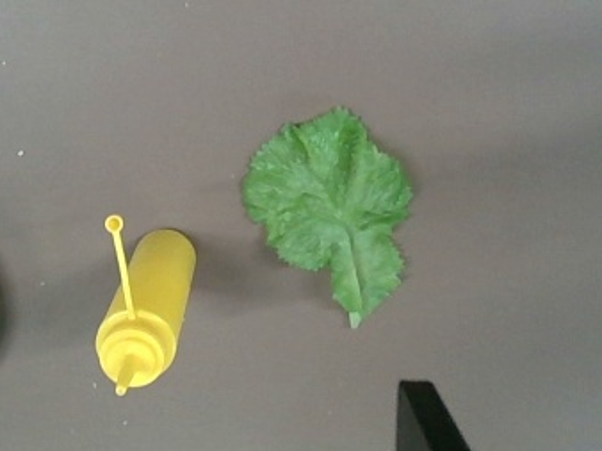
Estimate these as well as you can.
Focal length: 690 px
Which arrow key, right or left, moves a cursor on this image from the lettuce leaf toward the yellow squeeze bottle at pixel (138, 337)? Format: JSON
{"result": "left"}
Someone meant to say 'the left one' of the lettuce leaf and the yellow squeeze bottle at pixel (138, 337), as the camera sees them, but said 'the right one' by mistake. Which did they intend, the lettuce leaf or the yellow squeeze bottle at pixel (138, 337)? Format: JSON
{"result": "the yellow squeeze bottle"}
